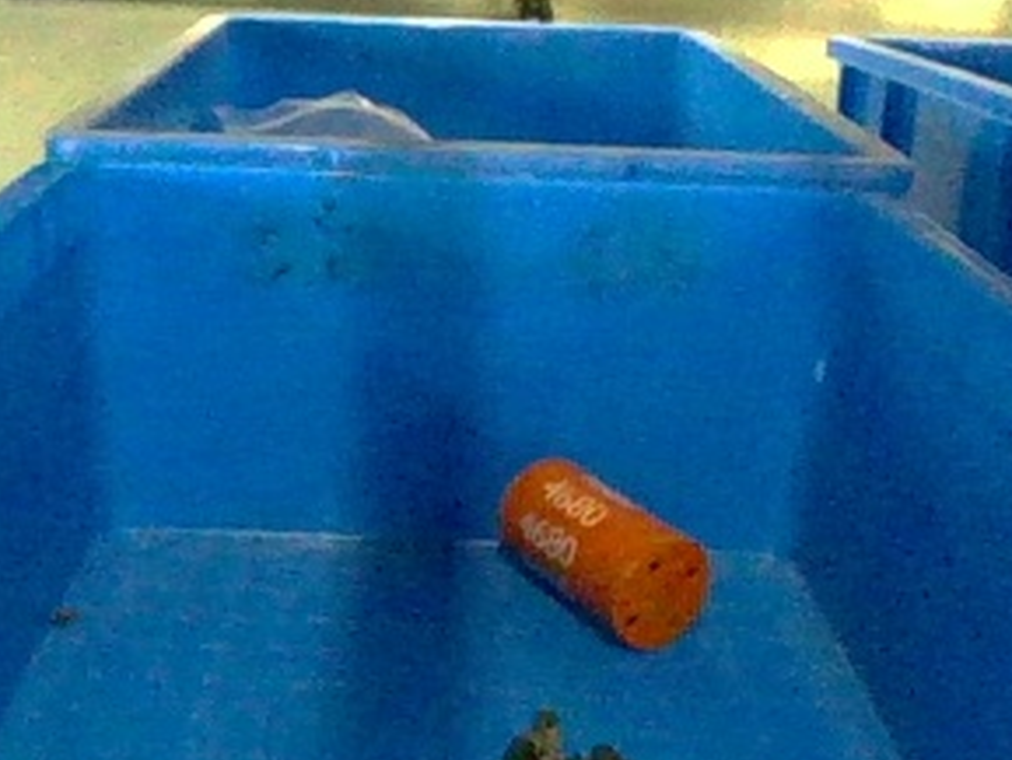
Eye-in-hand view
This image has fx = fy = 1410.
**depth from camera for the cap
I need it in millimetres. Digits only.**
507

**is the cap thinner than 18 millimetres across
Reply YES or NO.**
NO.

**The cap — real length? I need it in millimetres. Digits only.**
89

